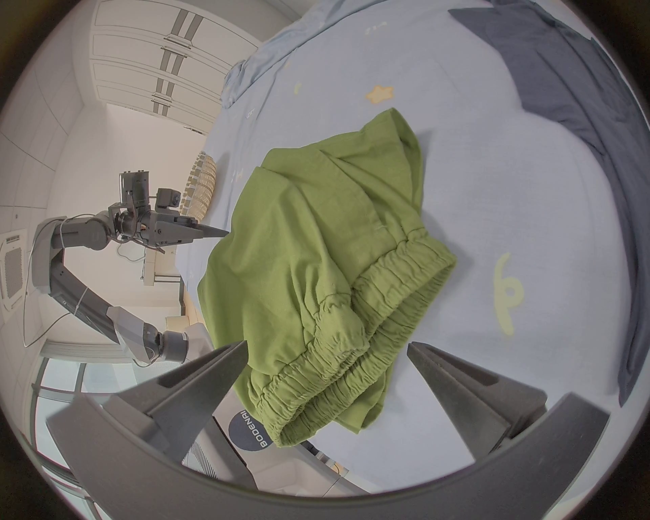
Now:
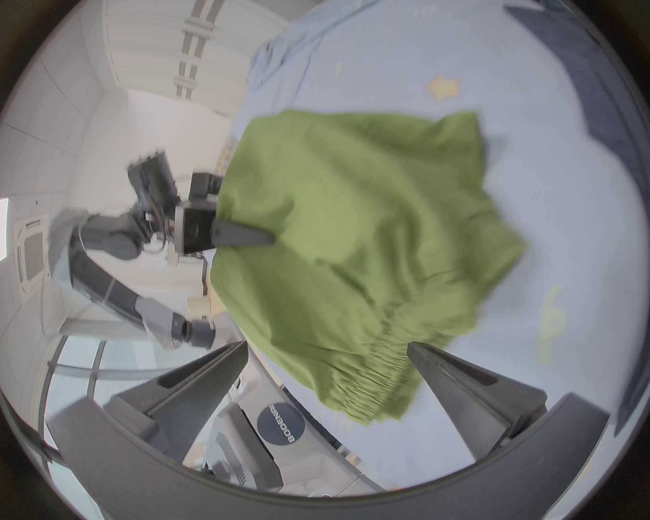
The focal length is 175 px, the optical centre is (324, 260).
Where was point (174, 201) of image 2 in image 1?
[146, 208]
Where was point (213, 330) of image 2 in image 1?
[186, 341]
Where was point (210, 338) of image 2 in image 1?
[183, 350]
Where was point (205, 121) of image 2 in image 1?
[181, 137]
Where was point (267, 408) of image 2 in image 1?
[238, 414]
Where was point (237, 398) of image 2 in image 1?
hidden
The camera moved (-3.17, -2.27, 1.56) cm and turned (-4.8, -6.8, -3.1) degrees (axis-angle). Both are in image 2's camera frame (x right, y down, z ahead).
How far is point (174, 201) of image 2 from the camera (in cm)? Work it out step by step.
Match in image 1: (146, 208)
Lens distortion: too large to triangulate
Estimated depth ≈ 17.5 cm
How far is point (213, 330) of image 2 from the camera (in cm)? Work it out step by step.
Match in image 1: (186, 341)
Lens distortion: too large to triangulate
Estimated depth ≈ 40.9 cm
